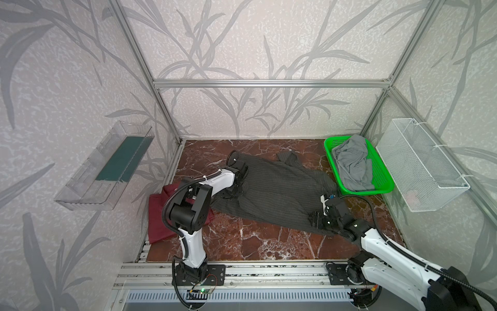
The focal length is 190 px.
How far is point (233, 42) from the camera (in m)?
0.846
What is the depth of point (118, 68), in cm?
76.8
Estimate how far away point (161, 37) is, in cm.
82.4
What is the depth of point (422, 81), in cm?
81.3
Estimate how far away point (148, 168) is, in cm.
97.3
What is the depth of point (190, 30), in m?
0.808
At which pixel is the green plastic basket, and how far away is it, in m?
(383, 182), 0.971 m
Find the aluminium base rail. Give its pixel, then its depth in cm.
(126, 275), 77.1 cm
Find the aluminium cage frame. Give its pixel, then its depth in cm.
(157, 85), 96.4 cm
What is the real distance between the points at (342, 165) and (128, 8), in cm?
119.9
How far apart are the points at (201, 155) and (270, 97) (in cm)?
54.3
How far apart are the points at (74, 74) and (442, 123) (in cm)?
128.0
